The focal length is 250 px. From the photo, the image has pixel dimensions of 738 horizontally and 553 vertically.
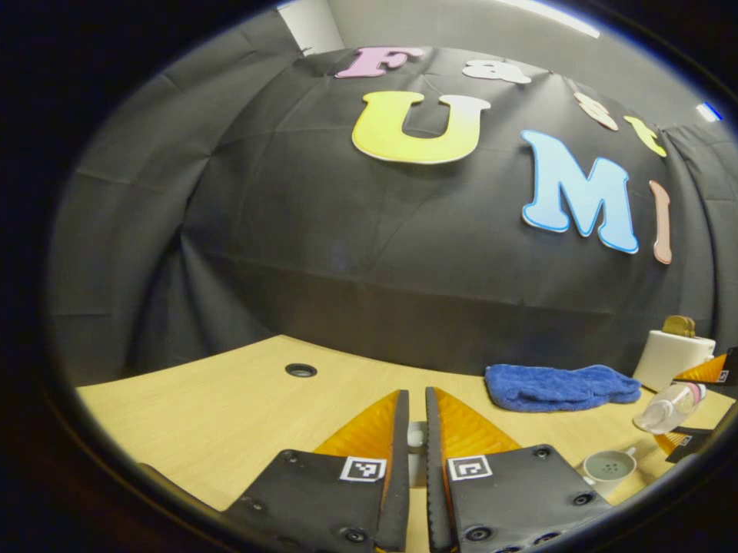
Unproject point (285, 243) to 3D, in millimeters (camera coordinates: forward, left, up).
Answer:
(535, 192, 86)

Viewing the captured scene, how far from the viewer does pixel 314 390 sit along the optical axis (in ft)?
1.072

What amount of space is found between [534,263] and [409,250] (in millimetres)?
267

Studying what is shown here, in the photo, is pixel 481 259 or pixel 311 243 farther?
pixel 311 243

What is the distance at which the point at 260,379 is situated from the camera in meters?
0.322

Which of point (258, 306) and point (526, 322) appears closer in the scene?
point (526, 322)

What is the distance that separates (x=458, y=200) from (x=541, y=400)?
471mm

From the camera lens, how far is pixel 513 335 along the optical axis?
0.431 m

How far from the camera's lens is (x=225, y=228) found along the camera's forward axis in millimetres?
569

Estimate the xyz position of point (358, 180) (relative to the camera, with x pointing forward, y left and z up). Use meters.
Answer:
(0.509, 0.030, 0.240)

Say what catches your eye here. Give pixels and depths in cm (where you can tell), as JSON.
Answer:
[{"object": "bottle", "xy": [665, 412]}, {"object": "white box", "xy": [670, 355]}, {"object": "teapot lid", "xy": [417, 439]}, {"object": "blue towel", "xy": [563, 386], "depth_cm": 30.3}, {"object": "wooden table", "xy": [229, 407], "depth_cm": 22.2}]

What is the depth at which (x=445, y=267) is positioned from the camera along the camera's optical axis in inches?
18.36

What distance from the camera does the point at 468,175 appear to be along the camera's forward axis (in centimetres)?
46.8

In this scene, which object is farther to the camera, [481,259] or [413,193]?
[413,193]

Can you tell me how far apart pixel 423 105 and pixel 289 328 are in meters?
0.741

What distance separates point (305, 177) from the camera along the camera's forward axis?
0.532 m

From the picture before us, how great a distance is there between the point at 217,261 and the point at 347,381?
48.2 cm

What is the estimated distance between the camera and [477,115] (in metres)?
0.467
